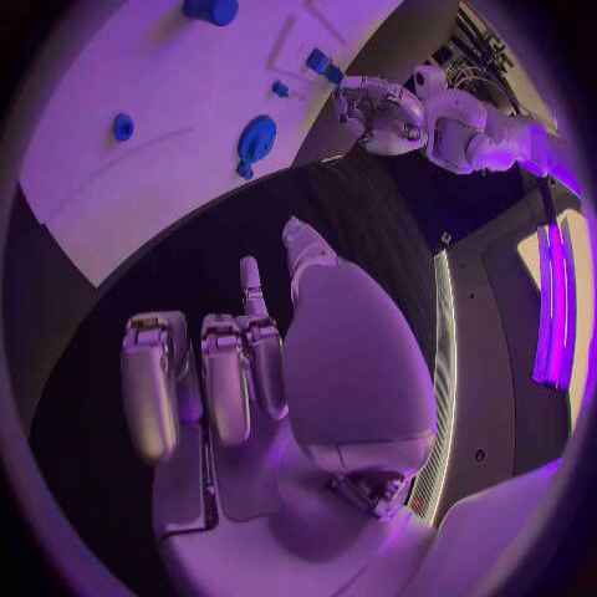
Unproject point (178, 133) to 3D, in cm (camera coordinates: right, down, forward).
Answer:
(-10.2, -11.6, 9.9)

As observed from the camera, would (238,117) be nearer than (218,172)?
Yes

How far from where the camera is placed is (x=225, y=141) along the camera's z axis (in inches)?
6.04

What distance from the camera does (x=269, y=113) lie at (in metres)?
0.167

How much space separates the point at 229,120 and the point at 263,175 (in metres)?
0.157

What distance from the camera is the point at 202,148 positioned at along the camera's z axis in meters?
0.135

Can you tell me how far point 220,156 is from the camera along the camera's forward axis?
0.166m

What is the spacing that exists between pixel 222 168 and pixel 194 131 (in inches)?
2.94

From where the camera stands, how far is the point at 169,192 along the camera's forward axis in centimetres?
14.0

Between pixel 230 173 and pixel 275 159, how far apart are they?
0.349 feet

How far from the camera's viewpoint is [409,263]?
1.184 meters

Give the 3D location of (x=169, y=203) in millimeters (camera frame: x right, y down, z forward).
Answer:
(-145, -88, 152)

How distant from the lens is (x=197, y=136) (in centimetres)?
11.8

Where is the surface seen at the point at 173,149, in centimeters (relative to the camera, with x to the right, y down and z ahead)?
(-11.2, -11.0, 10.7)

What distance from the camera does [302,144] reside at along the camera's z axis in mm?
298

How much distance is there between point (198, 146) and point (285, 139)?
0.170 metres

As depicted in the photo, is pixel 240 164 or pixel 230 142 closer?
pixel 230 142

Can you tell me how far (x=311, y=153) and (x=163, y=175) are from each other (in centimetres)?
36.1

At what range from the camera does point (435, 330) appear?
1142mm

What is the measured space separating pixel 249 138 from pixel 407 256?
143.8 centimetres
